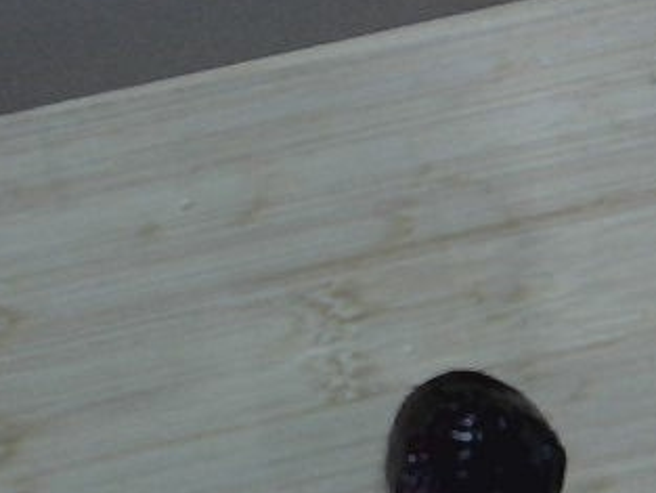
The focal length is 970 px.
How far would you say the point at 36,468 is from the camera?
0.184 m

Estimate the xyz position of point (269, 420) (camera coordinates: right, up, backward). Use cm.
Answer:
(-1.1, -3.2, -18.4)

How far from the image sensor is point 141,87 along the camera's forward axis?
175 mm

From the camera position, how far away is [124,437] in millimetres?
184

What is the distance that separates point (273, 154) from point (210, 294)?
0.092ft

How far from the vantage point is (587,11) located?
174 millimetres

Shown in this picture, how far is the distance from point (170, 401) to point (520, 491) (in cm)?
6.5

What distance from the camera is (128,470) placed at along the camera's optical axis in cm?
18.5

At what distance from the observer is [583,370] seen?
0.184 m

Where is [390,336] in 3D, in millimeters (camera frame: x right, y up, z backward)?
(12, -17, -182)

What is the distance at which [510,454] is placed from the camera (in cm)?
16.1

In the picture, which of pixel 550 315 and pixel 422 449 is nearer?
pixel 422 449

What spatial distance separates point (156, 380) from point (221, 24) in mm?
68

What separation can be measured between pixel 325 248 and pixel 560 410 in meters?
0.054

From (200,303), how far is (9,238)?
0.117ft

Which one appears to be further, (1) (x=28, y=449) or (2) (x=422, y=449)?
(1) (x=28, y=449)

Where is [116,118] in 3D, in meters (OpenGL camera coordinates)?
(-0.038, 0.023, -0.175)

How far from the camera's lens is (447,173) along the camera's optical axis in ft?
0.584

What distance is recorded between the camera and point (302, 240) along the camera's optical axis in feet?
0.587

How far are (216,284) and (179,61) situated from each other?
0.044 metres
